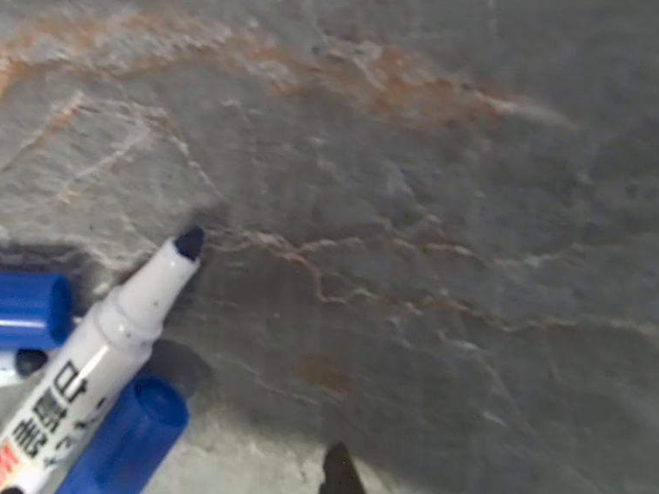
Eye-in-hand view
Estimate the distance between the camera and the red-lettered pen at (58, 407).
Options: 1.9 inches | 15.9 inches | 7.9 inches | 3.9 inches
3.9 inches
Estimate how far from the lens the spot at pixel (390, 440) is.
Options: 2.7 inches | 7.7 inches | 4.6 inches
4.6 inches
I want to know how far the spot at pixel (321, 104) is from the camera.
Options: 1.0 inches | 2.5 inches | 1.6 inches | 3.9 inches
3.9 inches
